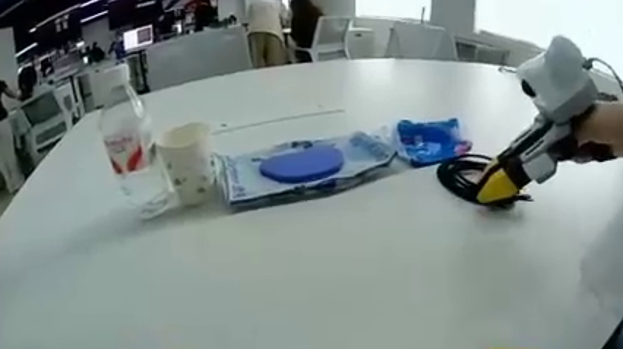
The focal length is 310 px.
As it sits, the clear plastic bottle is 142 mm tall.
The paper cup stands 81 mm high.
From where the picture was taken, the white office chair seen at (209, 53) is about 1064 mm away.
